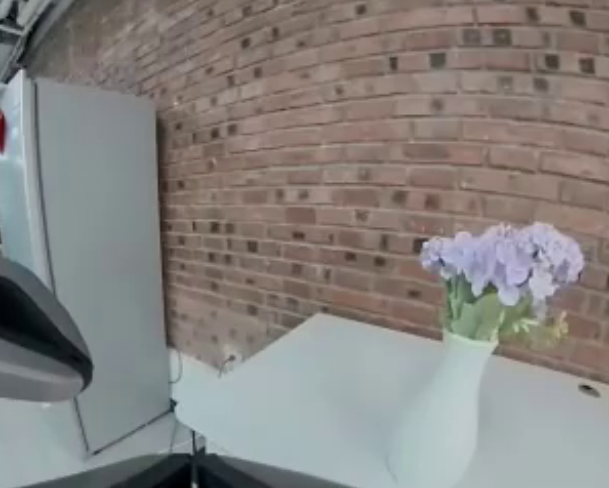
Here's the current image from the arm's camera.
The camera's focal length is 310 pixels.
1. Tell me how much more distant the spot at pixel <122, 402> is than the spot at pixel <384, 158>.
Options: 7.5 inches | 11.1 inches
7.5 inches
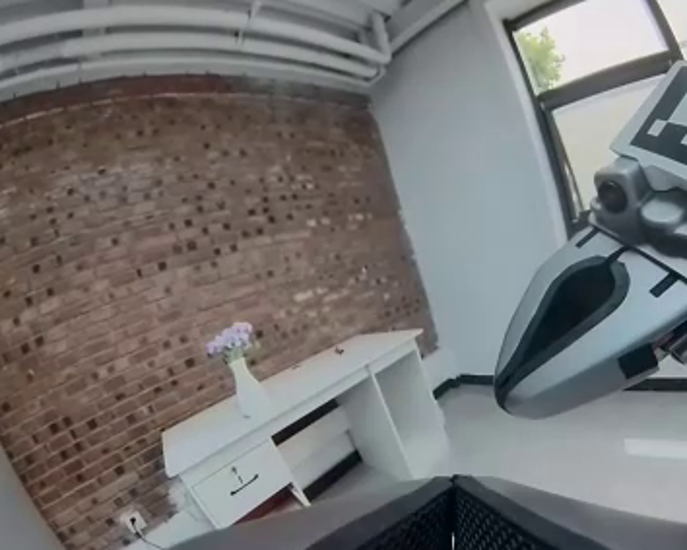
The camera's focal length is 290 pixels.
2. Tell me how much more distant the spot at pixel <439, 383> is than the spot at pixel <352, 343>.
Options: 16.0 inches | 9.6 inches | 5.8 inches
16.0 inches
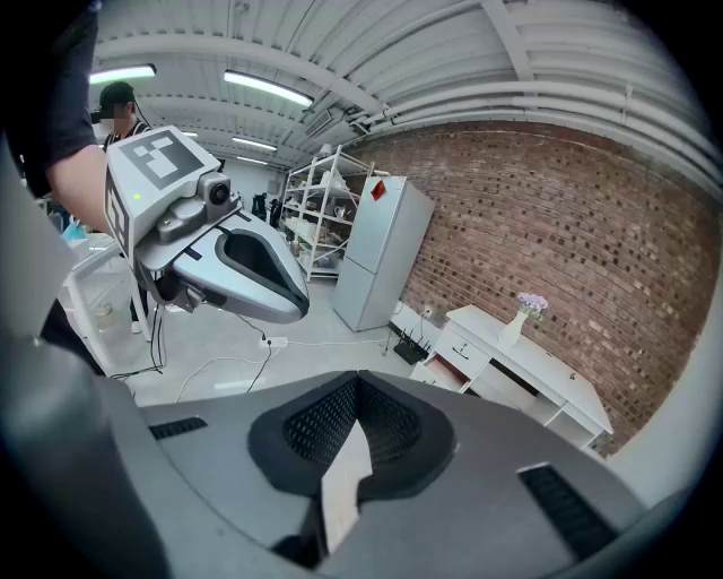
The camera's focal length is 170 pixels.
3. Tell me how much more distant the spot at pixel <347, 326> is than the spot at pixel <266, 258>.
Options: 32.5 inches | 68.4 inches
68.4 inches
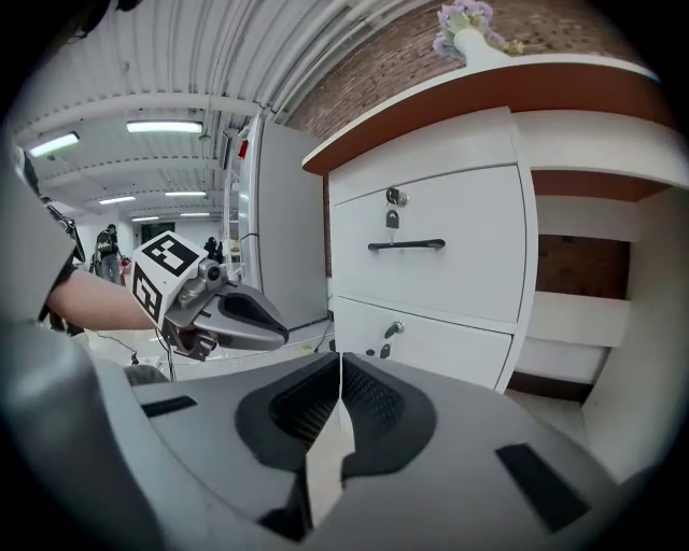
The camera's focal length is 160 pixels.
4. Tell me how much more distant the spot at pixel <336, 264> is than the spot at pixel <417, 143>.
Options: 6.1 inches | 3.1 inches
6.1 inches
